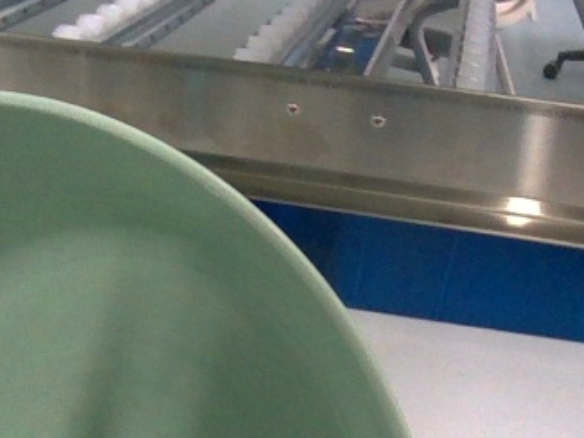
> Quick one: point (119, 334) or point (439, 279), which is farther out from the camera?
point (439, 279)
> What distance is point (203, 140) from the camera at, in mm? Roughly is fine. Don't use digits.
five hundred sixteen millimetres
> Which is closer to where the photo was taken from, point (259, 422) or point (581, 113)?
point (259, 422)
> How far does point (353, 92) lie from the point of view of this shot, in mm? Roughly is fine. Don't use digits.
four hundred seventy-three millimetres
